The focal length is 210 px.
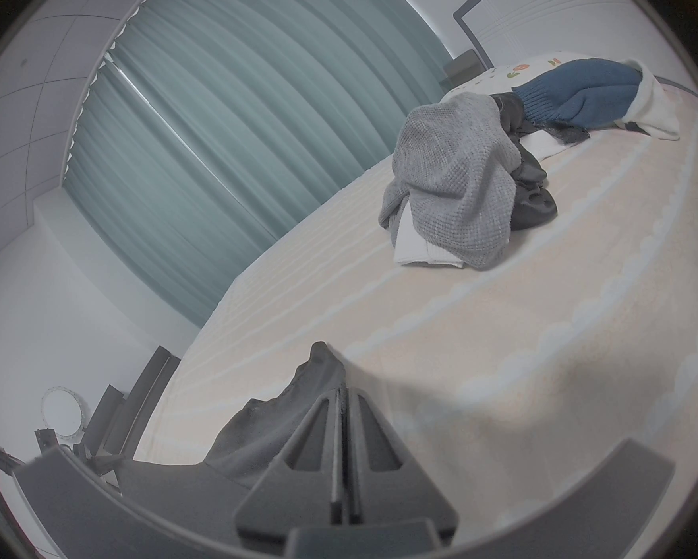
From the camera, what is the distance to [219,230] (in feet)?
4.627

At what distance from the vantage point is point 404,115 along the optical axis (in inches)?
40.57

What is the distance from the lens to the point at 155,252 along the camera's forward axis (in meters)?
1.474

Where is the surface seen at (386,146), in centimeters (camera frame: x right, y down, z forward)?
(23.8, -81.1, 113.0)

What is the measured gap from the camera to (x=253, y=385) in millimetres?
250

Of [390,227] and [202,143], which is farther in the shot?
[202,143]

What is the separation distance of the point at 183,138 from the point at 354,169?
1223 mm

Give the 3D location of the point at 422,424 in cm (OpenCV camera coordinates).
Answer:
(4.7, 8.9, 10.7)

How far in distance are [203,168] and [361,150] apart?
1.087 meters

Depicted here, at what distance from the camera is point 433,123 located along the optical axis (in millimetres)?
169

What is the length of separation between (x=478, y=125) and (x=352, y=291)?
224mm

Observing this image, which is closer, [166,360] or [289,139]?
[289,139]

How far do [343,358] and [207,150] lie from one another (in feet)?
5.230

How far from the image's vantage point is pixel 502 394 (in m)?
0.091

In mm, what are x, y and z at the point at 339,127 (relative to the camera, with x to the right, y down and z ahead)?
(-50, -902, 1063)

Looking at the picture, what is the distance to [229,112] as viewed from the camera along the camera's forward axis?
0.941 m

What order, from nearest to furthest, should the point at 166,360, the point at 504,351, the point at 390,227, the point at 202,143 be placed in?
the point at 504,351, the point at 390,227, the point at 202,143, the point at 166,360

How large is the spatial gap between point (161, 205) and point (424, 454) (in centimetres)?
208.5

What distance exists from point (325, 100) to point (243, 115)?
1.667 feet

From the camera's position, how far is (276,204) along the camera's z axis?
130.8cm

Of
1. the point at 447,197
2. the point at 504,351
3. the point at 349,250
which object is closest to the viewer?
the point at 504,351

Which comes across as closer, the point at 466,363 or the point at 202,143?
the point at 466,363

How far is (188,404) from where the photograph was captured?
35.9cm
